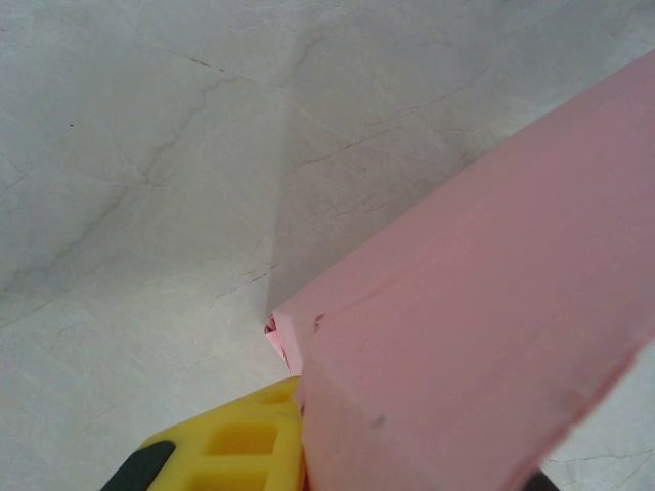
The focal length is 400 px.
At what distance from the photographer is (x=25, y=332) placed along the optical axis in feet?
0.580

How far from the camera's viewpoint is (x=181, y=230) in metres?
0.196

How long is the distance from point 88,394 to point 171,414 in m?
0.038

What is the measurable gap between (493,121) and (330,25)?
11.1cm

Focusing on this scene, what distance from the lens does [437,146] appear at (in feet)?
0.755

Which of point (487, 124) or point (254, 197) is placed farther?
point (487, 124)

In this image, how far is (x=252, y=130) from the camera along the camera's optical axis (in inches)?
8.22

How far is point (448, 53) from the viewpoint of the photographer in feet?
0.784

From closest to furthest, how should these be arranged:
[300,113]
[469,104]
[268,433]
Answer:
[268,433]
[300,113]
[469,104]

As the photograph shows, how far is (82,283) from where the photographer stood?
7.24 inches

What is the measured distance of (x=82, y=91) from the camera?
7.61 inches

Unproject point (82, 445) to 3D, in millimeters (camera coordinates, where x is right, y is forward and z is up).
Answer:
(-106, 176, -88)

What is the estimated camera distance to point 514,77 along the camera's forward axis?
0.809 ft

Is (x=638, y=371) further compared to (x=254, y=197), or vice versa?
(x=638, y=371)

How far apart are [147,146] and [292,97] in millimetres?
78

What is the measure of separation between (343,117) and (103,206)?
130mm

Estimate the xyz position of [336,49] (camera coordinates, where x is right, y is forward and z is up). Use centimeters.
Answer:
(0.8, 22.4, 11.1)
